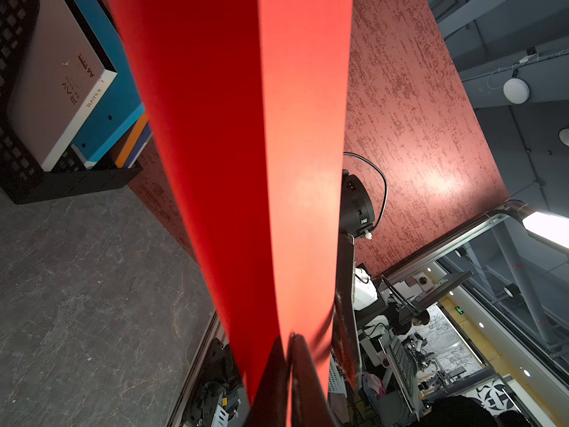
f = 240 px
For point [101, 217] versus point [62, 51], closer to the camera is point [62, 51].
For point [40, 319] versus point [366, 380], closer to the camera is point [366, 380].
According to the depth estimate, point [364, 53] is 64.0 centimetres from the camera.
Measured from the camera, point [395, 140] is 70.4 centimetres away.
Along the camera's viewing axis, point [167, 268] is 67.8 centimetres out.
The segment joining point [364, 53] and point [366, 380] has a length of 75.2 centimetres.
